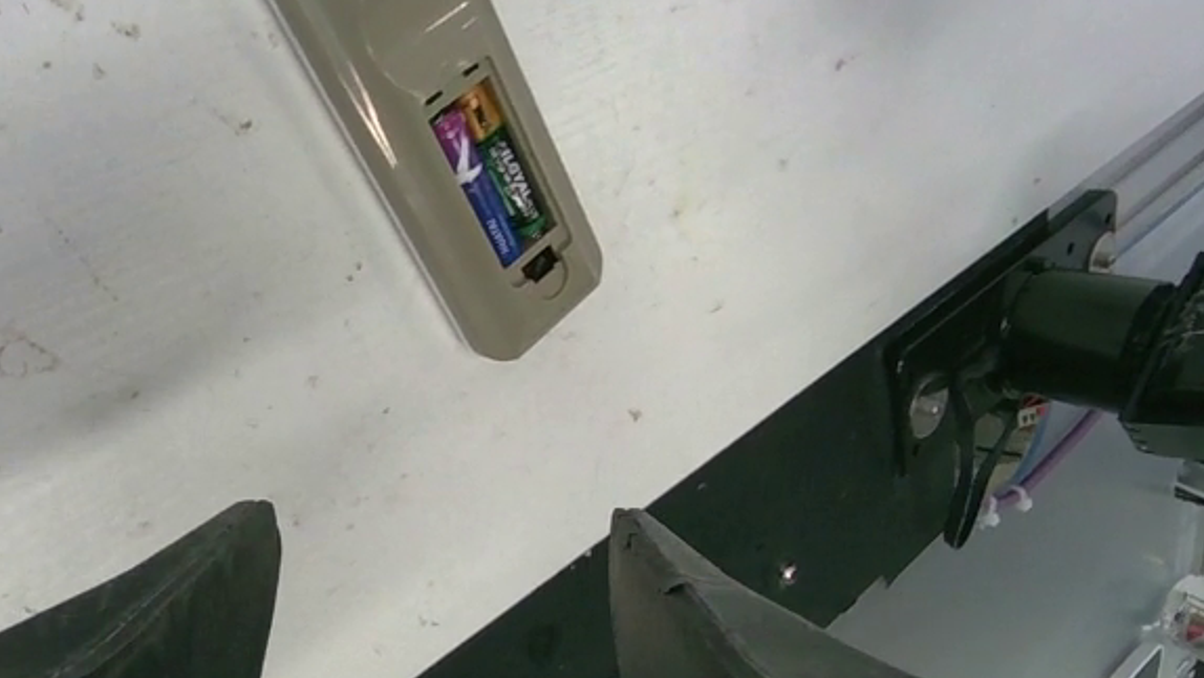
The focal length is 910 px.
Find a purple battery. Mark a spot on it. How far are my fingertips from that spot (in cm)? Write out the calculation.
Where the fingertips would meet: pixel (442, 521), depth ≈ 14.9 cm
Purple battery: pixel (462, 154), depth ≈ 22.8 cm
Ahead = object depth - fingertip depth = 22.8 - 14.9 = 7.9 cm
Right of the fingertips ≈ 0.2 cm
Down from the fingertips ≈ -8.3 cm
Straight-line distance = sqrt(ahead^2 + right^2 + down^2) = sqrt(7.9^2 + 0.2^2 + (-8.3)^2) = 11.5 cm
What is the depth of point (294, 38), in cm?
21.6
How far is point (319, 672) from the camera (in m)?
0.269
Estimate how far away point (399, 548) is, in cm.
27.4
